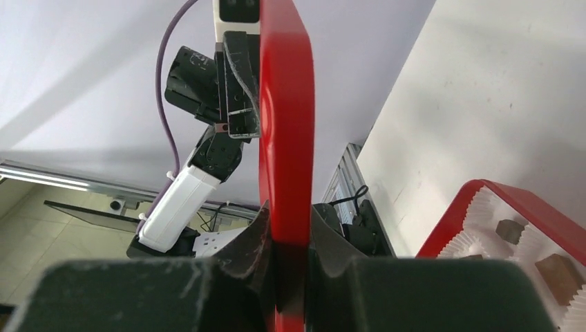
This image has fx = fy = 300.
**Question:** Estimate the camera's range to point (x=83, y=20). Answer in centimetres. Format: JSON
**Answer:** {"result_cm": 59.9}

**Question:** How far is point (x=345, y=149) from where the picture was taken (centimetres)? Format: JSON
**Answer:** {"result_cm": 79.3}

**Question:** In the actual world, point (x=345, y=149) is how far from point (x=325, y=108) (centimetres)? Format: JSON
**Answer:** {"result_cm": 13.0}

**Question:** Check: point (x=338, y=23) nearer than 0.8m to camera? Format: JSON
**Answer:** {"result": true}

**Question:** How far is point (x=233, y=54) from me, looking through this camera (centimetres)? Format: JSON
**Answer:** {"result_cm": 26.7}

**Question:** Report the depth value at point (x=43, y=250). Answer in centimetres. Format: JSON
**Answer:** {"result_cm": 196.0}

